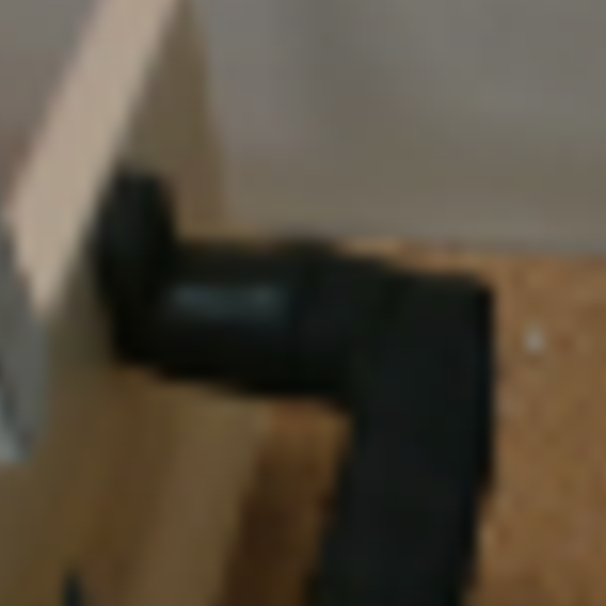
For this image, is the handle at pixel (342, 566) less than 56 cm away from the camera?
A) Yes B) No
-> A) Yes
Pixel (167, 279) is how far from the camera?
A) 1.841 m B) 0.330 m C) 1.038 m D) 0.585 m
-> B) 0.330 m
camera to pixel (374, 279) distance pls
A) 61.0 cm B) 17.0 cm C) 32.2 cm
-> C) 32.2 cm
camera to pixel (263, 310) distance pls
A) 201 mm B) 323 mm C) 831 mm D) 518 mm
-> B) 323 mm
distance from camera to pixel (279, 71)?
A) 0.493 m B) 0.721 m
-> A) 0.493 m
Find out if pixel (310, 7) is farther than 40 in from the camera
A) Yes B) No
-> B) No
